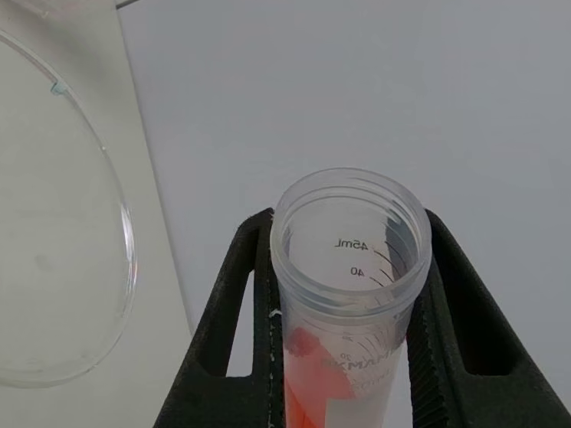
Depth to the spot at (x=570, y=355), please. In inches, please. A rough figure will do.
Looks like 12 in.
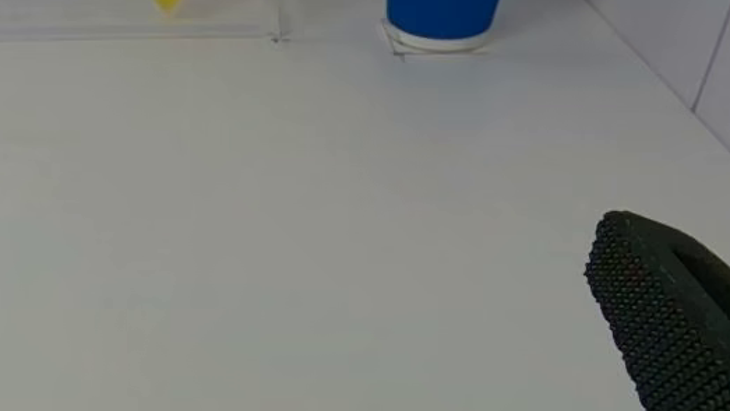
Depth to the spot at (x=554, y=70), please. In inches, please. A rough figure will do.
Looks like 21 in.
